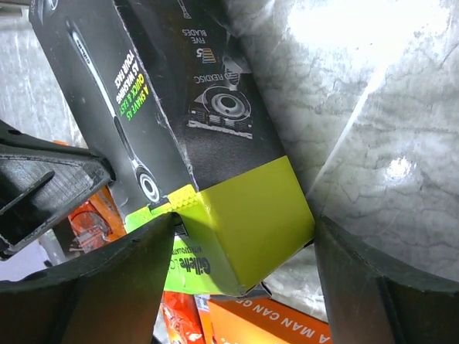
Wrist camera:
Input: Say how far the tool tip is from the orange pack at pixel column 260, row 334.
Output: The gap is 77 millimetres.
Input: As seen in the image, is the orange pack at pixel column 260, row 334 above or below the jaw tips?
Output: The orange pack at pixel column 260, row 334 appears below the jaw tips in the image.
